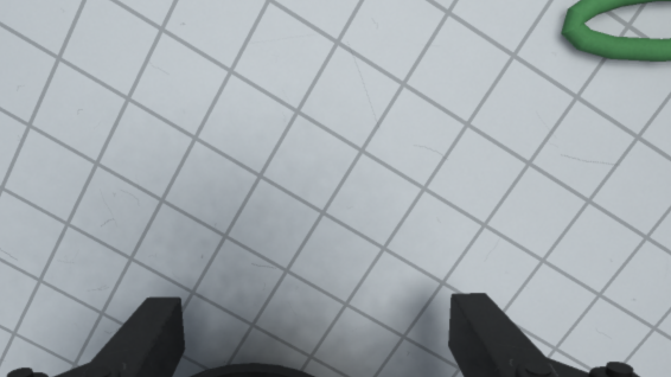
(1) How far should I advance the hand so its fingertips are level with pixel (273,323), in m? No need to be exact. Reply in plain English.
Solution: Moving straight along its axis, the tool tip reaches the level of pixel (273,323) after 0.04 m.
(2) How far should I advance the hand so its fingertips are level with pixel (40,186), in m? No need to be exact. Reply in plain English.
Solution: Moving straight along its axis, the tool tip reaches the level of pixel (40,186) after 0.04 m.
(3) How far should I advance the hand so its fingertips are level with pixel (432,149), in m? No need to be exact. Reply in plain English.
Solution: Moving straight along its axis, the tool tip reaches the level of pixel (432,149) after 0.04 m.
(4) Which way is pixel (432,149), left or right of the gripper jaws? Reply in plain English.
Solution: The side of the gripper that pixel (432,149) is on is the right.
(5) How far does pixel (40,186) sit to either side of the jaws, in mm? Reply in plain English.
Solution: I need to move sideways to line up with pixel (40,186), and the move is 89 mm to the left.
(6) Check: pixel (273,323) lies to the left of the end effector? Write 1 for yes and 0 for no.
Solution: 1
